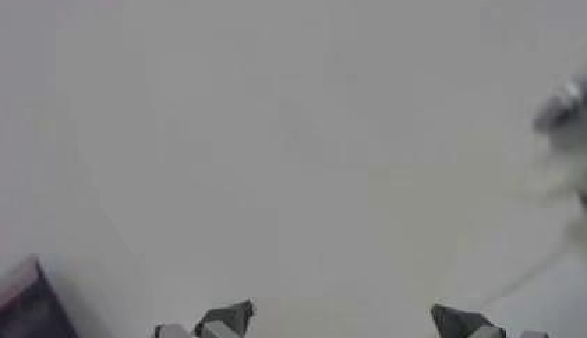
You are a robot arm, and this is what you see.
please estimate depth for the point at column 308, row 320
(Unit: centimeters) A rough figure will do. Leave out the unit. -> 68
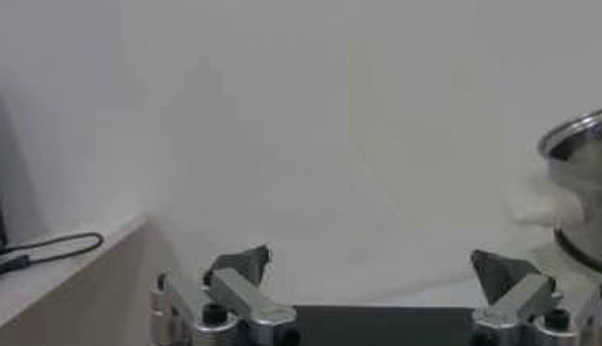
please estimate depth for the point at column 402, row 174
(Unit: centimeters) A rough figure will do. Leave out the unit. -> 70
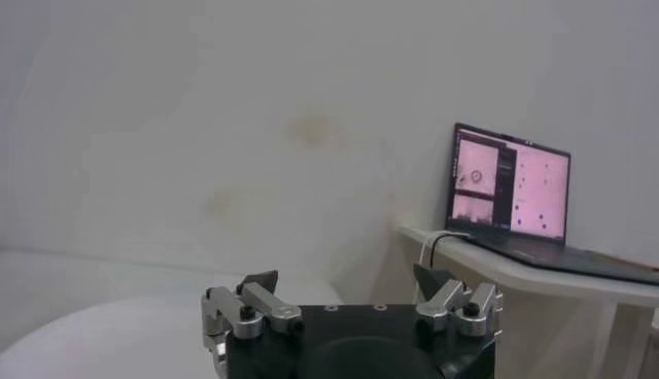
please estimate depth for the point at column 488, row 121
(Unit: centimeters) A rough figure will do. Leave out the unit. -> 84
